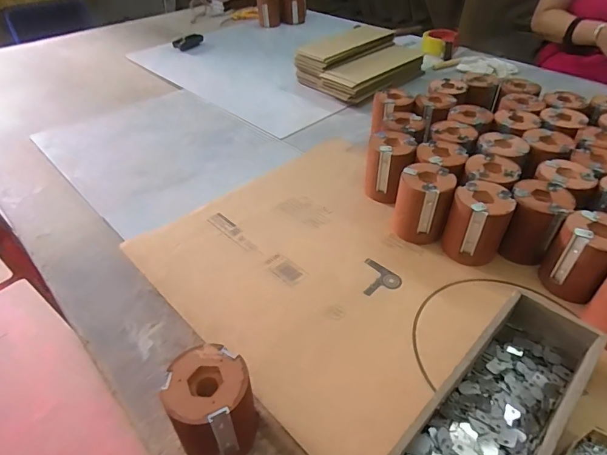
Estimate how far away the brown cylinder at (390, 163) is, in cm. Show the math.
Endpoints: (395, 131), (385, 204)
Physical span ≈ 12.7 cm
Span in pixels = √((395 − 385)² + (204 − 131)²) = 74 px
Focal length ≈ 410 px
Depth = focal length × physical span ÷ span in pixels = 410 × 12.7 ÷ 74 = 70.4 cm
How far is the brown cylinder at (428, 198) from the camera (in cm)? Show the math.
Endpoints: (432, 163), (412, 243)
Physical span ≈ 12.8 cm
Span in pixels = √((432 − 412)² + (243 − 163)²) = 82 px
Depth = focal length × physical span ÷ span in pixels = 410 × 12.8 ÷ 82 = 64.0 cm
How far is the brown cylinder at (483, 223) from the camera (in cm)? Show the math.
Endpoints: (490, 182), (465, 265)
Physical span ≈ 12.8 cm
Span in pixels = √((490 − 465)² + (265 − 182)²) = 87 px
Depth = focal length × physical span ÷ span in pixels = 410 × 12.8 ÷ 87 = 60.3 cm
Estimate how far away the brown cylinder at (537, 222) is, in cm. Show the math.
Endpoints: (547, 181), (528, 265)
Physical span ≈ 12.7 cm
Span in pixels = √((547 − 528)² + (265 − 181)²) = 86 px
Depth = focal length × physical span ÷ span in pixels = 410 × 12.7 ÷ 86 = 60.5 cm
